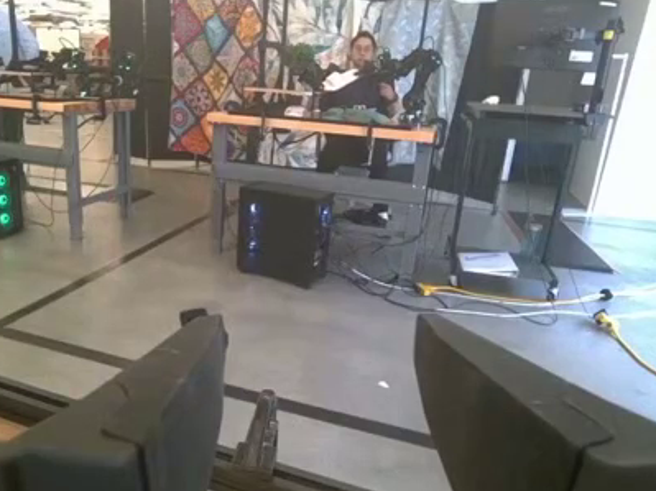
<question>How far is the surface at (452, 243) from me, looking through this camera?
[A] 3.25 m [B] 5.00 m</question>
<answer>A</answer>
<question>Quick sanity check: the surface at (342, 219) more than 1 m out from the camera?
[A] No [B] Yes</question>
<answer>B</answer>
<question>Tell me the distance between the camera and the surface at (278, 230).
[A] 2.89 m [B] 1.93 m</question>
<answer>A</answer>
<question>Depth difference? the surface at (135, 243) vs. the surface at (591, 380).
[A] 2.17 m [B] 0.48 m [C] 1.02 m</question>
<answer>C</answer>
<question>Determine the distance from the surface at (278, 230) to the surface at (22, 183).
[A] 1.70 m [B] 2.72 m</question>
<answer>A</answer>
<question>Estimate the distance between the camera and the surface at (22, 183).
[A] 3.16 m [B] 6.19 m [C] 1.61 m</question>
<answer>A</answer>
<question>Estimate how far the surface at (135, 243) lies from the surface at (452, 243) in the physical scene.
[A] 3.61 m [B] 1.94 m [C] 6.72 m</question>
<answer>B</answer>
